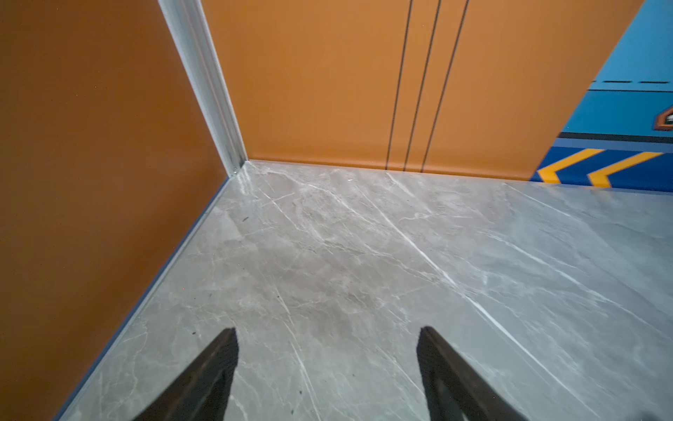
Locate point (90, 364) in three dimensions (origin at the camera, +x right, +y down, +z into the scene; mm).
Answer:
(-265, 165, 262)

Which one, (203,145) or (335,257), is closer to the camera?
(335,257)

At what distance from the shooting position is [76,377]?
251 millimetres

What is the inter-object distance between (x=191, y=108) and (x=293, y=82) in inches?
7.21

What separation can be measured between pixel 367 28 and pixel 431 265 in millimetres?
341

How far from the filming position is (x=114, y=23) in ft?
0.930

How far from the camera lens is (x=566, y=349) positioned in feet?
0.824

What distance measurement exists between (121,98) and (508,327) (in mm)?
533

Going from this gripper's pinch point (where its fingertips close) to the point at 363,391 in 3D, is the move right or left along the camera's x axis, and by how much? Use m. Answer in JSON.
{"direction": "right", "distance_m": 0.036}

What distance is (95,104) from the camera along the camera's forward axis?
0.885 ft

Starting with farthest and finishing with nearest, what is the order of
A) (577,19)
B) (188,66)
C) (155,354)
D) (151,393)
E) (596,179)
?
1. (596,179)
2. (188,66)
3. (577,19)
4. (155,354)
5. (151,393)

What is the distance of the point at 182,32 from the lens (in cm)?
37.7

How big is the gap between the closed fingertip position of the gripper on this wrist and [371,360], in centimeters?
19.5

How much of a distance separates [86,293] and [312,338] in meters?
0.255

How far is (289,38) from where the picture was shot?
384mm

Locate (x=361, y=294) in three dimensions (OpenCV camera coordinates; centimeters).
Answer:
(4.3, 10.5, 30.3)

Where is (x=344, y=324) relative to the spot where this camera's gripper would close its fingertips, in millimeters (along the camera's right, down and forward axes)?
(20, 80, 184)

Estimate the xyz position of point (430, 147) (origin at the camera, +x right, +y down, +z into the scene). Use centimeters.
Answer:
(20.0, -10.8, 45.8)

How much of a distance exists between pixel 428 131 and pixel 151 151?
0.456 m

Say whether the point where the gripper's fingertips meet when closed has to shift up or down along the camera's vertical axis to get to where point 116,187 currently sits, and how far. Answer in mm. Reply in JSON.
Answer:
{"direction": "up", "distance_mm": 73}

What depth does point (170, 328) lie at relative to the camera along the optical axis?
28.5cm

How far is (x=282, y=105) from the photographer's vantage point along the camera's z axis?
459 millimetres

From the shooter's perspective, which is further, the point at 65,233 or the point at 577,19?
the point at 577,19

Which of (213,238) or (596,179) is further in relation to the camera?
(596,179)

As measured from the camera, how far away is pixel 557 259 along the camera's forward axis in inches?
12.75

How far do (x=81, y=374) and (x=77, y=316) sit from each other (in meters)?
0.059

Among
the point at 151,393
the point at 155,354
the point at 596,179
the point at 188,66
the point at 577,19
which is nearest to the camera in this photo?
the point at 151,393
